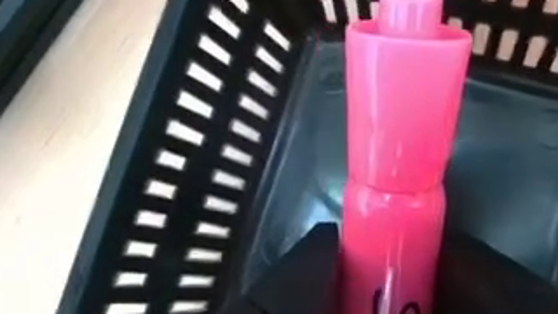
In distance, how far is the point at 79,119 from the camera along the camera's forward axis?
18.7 cm

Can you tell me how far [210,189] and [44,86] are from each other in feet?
0.273

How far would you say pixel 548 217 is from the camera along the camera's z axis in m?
0.140

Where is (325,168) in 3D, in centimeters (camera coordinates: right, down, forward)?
(1.3, 0.3, 15.9)

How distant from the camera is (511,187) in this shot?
0.144m

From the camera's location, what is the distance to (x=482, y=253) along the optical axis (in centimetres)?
8.7

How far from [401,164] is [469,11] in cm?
6.8

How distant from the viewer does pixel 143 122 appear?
0.120 metres

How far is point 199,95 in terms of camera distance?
0.133 metres

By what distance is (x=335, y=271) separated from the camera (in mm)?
85

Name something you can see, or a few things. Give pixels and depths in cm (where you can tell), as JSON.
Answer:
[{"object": "pink marker", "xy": [394, 166], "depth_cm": 8.1}, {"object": "black mesh basket", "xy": [168, 199]}]

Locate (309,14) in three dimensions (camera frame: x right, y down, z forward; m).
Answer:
(0.009, -0.039, 0.155)

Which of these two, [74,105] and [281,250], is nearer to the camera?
[281,250]

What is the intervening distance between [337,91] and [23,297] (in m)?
0.115

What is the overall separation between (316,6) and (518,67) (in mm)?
57

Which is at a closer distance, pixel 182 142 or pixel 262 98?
pixel 182 142

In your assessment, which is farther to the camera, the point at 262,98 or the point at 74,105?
the point at 74,105

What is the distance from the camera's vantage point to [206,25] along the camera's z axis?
129 millimetres
